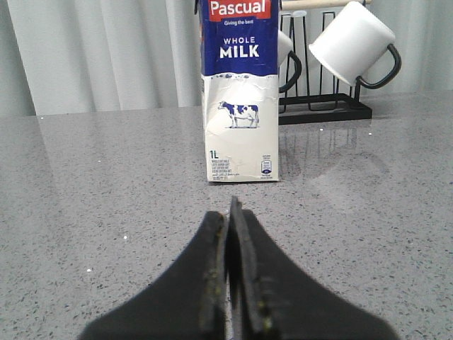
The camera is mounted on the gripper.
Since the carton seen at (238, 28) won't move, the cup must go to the left in the image to meet it.
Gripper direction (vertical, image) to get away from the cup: down.
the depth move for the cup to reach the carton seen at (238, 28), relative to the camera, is closer
